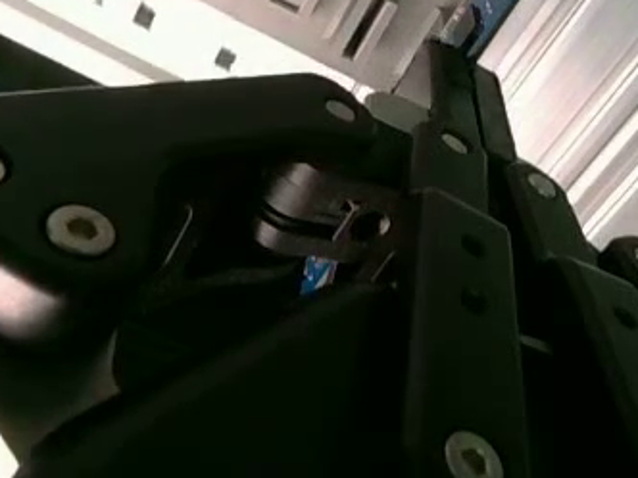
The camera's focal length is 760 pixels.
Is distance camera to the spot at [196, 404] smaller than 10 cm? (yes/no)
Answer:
yes
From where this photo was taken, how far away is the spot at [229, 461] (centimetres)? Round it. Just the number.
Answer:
7
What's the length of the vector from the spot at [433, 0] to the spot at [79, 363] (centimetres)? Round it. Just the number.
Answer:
27
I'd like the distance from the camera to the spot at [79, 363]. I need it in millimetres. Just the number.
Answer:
78
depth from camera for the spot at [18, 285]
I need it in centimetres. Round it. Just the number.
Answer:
7
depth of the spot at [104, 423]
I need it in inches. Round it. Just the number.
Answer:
3
